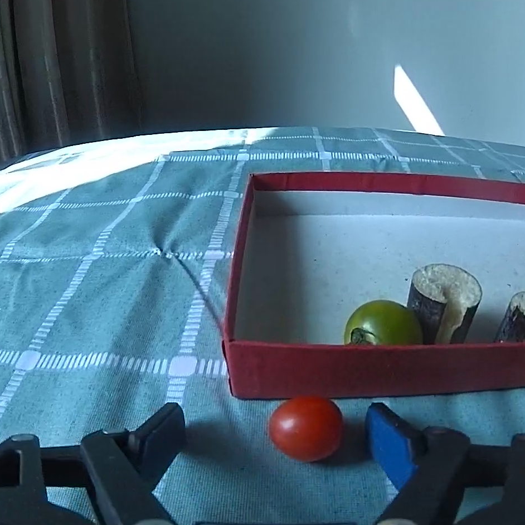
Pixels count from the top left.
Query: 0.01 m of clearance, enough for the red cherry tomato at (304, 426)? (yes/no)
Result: No
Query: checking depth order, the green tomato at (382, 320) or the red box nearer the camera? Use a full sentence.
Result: Comparing how far the green tomato at (382, 320) and the red box are from the camera, the nearer is the green tomato.
